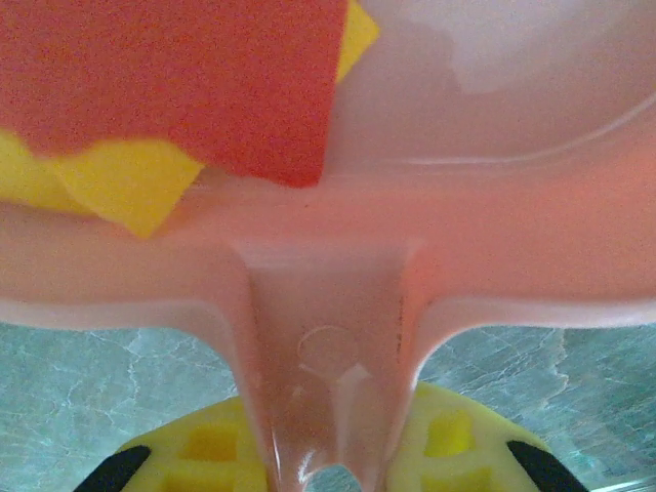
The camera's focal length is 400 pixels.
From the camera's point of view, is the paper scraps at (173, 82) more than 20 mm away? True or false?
True.
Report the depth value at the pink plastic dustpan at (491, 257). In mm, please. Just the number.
57
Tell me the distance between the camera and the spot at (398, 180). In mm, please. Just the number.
69
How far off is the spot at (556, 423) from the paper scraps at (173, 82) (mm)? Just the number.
196
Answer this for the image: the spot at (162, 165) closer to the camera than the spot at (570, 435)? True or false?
True.
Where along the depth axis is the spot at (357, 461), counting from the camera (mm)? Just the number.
77
